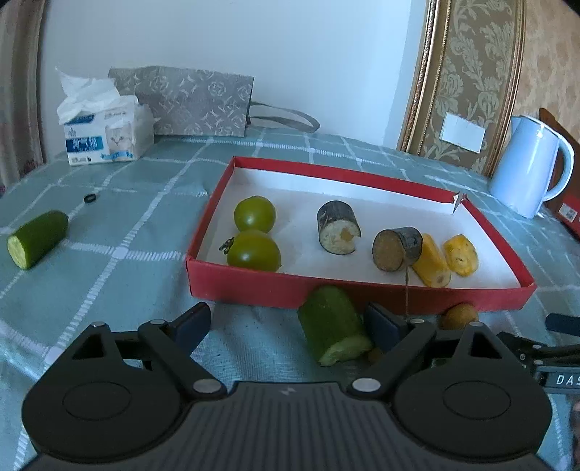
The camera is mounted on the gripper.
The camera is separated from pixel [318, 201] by 30.0 cm.
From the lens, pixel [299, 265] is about 21.0 cm away.
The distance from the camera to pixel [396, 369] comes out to 6.6 cm.
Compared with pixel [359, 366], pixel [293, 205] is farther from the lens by 14.1 cm.
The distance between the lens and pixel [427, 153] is 69.3 cm.
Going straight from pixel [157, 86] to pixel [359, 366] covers 50.6 cm.
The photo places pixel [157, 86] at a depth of 38.5 cm.
